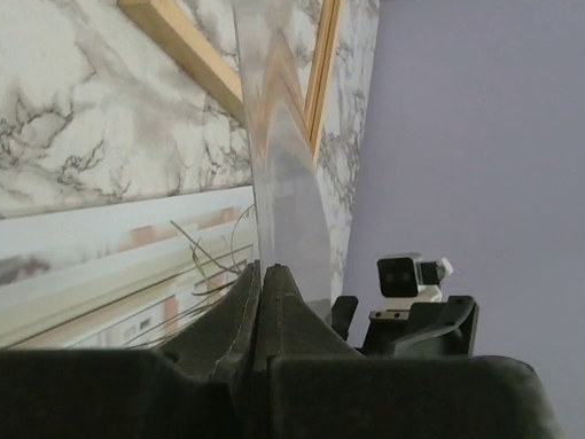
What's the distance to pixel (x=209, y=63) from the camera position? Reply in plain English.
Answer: About 29.0 centimeters from the camera.
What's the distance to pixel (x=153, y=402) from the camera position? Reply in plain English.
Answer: About 3.4 centimeters from the camera.
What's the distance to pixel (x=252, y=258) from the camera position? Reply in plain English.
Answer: About 43.3 centimeters from the camera.
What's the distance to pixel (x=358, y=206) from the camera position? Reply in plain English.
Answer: About 90.4 centimeters from the camera.
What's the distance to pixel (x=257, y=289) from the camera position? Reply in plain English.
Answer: About 11.5 centimeters from the camera.
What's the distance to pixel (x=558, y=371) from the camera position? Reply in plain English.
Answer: About 78.5 centimeters from the camera.
